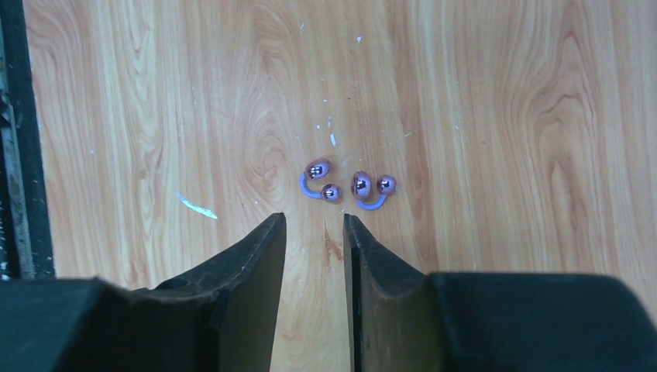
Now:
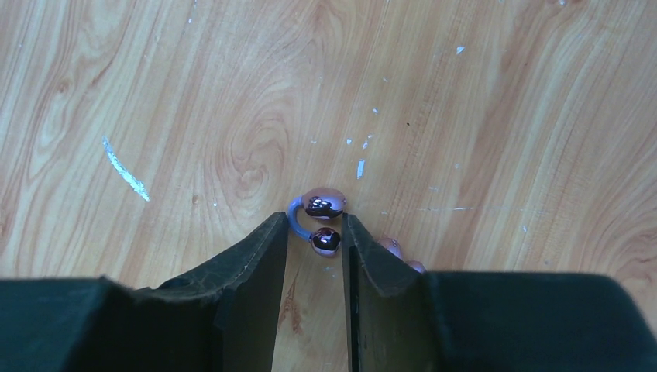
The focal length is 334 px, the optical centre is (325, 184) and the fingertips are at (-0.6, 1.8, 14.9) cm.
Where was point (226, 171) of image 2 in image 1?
[254, 179]
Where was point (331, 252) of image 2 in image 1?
[337, 197]
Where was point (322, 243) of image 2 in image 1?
[329, 194]
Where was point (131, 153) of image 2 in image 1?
[195, 194]
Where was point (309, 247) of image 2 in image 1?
[323, 201]
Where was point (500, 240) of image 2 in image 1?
[444, 142]
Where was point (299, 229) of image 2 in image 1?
[311, 193]
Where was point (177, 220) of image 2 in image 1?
[238, 222]
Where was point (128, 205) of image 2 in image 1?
[207, 226]
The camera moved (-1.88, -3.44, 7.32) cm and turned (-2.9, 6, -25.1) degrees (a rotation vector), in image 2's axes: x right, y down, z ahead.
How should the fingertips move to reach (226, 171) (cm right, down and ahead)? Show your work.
Same point in image 1: (254, 179)
Lens distortion: small
Without the rotation = (254, 179) rotated by (2.9, -6, 25.1) degrees = (230, 124)
Parallax in y = 124 - 171 = -47 px
Pixels from centre = 124 - 184 = -60 px
Depth = (focal length · move down - pixels from centre · move ahead) / parallax = (334 · (-3.44) - (-60) · 7.32) / (-47) = (-1148.96 - (-439.2)) / (-47) = -709.76 / (-47) = 15.1 cm
Right of the camera = (x - centre x) · depth / focal length = (226 - 325) · 15.1 / 334 = -4.5 cm
Down from the camera = (y - centre y) · depth / focal length = (171 - 184) · 15.1 / 334 = -0.6 cm
Offset = (right, down, depth) - fingertips = (-4.5, -0.6, 15.1) - (-0.6, 1.8, 14.9) = (-3.9, -2.4, 0.2) cm
Between the fingers? no
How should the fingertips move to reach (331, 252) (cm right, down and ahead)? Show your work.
Same point in image 1: (337, 197)
Lens distortion: small
Without the rotation = (337, 197) rotated by (2.9, -6, 25.1) degrees = (300, 177)
Parallax in y = 177 - 252 = -75 px
Pixels from centre = 177 - 184 = -7 px
Depth = (focal length · move down - pixels from centre · move ahead) / parallax = (334 · (-3.44) - (-7) · 7.32) / (-75) = (-1148.96 - (-51.24)) / (-75) = -1097.72 / (-75) = 14.6 cm
Right of the camera = (x - centre x) · depth / focal length = (331 - 325) · 14.6 / 334 = 0.3 cm
Down from the camera = (y - centre y) · depth / focal length = (252 - 184) · 14.6 / 334 = 3.0 cm
Offset = (right, down, depth) - fingertips = (0.3, 3.0, 14.6) - (-0.6, 1.8, 14.9) = (0.9, 1.2, -0.3) cm
Between the fingers? yes
